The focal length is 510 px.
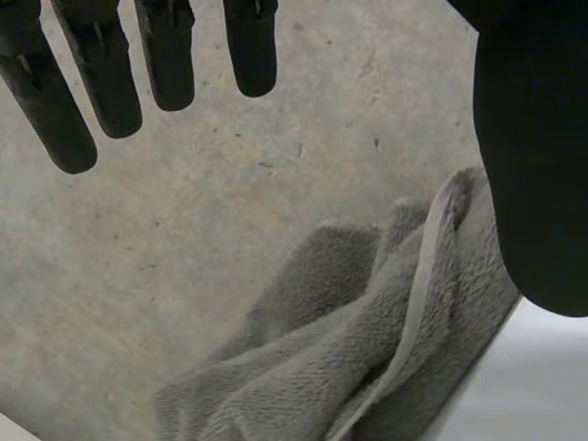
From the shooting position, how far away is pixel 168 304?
41.1cm

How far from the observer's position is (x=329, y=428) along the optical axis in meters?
0.251

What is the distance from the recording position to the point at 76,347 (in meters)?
0.401

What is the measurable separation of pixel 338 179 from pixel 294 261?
7.9 centimetres

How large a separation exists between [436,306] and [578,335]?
0.228 ft

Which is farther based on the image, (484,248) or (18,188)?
(18,188)

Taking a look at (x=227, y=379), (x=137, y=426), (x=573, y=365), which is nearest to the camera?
(x=573, y=365)

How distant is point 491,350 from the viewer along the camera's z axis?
9.43 inches

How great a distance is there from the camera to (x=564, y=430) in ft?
0.546

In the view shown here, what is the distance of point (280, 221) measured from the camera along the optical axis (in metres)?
0.427

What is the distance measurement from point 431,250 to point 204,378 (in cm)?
16.4

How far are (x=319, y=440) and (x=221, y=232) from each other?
0.213 m

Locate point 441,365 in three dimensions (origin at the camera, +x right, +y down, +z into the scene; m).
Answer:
(0.073, 0.072, 0.250)

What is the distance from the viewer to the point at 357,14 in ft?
1.503

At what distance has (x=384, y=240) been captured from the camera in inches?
15.58

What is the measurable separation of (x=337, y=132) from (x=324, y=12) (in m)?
0.107

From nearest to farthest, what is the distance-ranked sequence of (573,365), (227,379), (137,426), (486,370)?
(573,365), (486,370), (227,379), (137,426)

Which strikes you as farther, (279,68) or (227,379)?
(279,68)

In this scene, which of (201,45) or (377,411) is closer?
(377,411)

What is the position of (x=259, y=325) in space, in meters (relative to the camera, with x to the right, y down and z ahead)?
(-0.027, 0.084, 0.396)

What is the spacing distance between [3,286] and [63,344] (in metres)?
0.071

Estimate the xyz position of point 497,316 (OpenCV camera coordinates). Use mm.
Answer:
(98, 47, 247)

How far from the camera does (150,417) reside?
39.7 centimetres
